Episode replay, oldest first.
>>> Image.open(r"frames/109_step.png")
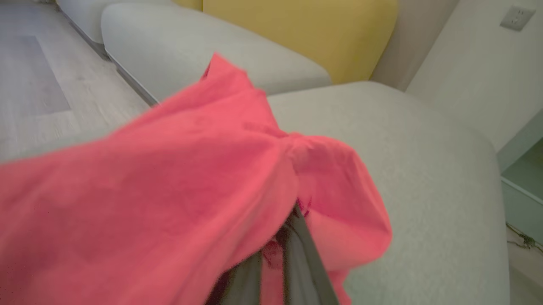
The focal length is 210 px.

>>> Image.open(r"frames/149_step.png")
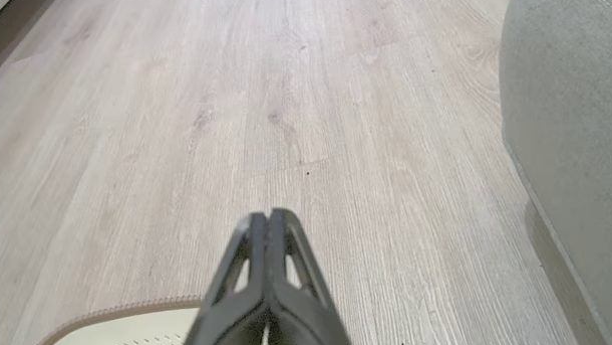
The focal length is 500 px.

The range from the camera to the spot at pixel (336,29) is one hundred eighteen centimetres.
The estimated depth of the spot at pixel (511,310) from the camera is fifty-nine centimetres.
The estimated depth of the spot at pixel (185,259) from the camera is seventy-eight centimetres.
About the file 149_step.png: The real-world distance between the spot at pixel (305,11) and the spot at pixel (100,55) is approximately sixty-nine centimetres.
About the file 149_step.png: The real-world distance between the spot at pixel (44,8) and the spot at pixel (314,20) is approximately one hundred forty-nine centimetres.
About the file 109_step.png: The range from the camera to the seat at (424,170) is thirty-seven centimetres.
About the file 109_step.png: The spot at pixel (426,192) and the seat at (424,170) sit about six centimetres from each other.
